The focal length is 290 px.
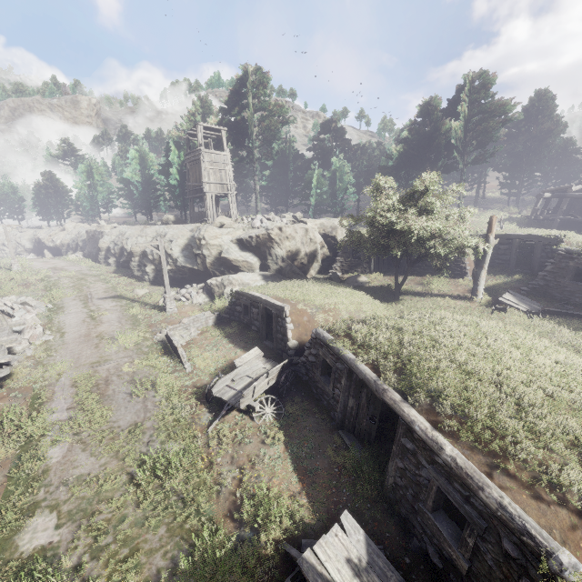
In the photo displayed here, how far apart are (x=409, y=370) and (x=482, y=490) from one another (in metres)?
3.09

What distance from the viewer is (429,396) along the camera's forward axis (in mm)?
7301

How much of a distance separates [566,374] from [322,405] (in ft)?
24.1

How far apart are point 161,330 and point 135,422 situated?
22.0 ft

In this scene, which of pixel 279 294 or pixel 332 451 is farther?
pixel 279 294

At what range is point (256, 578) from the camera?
20.5 ft

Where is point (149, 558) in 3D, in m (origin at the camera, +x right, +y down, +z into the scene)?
(-3.18, 6.03, 6.55)

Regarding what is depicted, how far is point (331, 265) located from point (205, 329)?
13.3 metres

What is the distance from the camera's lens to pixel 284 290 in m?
16.0

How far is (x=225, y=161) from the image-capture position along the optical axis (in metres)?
28.9

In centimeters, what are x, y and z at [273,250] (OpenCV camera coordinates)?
(-131, -298, 2145)

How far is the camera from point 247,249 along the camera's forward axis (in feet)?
73.0

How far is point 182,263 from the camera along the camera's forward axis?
23.1m

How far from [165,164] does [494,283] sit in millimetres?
37802

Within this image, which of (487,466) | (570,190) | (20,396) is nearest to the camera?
(487,466)

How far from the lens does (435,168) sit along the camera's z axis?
2847 cm

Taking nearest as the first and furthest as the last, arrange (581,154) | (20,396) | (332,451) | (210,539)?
1. (210,539)
2. (332,451)
3. (20,396)
4. (581,154)

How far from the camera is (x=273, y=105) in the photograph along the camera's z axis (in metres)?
32.2

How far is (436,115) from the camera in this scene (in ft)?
90.2

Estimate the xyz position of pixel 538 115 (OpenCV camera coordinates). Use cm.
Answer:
(3481, -2472, 4088)

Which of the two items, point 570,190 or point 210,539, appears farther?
point 570,190

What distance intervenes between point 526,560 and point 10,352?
19.8m

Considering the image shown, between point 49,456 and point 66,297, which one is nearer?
point 49,456
